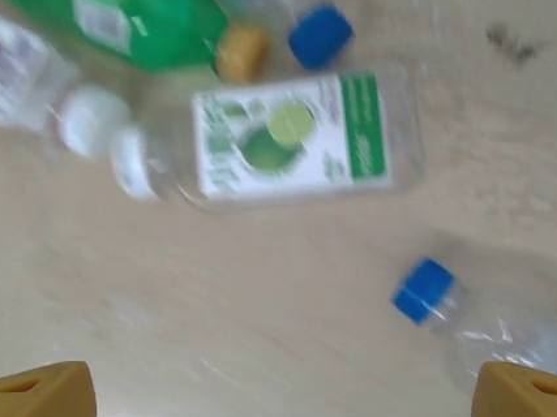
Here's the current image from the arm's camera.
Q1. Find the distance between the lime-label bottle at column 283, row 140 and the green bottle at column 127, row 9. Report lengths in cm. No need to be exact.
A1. approx 10 cm

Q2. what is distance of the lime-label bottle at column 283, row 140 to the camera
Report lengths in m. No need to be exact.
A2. Around 0.25 m.

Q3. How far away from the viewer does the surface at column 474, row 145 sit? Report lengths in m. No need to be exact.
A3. 0.28 m.

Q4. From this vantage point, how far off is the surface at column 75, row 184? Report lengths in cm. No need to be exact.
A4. Maybe 32 cm.

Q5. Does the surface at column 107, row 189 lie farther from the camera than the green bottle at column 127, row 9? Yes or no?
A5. yes

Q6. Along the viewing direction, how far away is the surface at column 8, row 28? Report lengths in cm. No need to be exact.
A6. About 29 cm from the camera.

